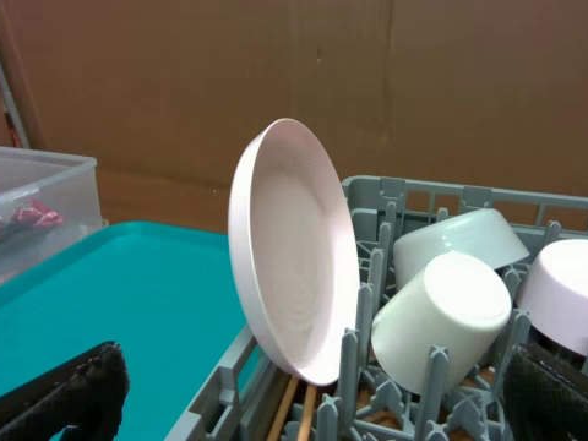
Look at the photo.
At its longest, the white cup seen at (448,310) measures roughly 3.9 inches.
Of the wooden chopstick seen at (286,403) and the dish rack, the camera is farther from the wooden chopstick.
